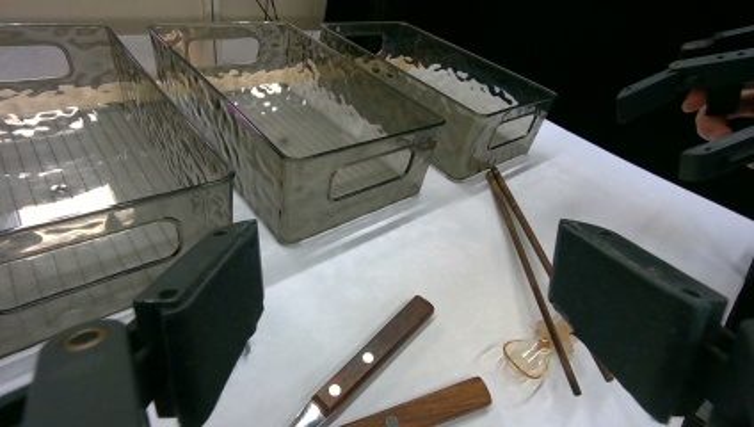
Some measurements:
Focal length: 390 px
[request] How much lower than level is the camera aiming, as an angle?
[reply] 38 deg
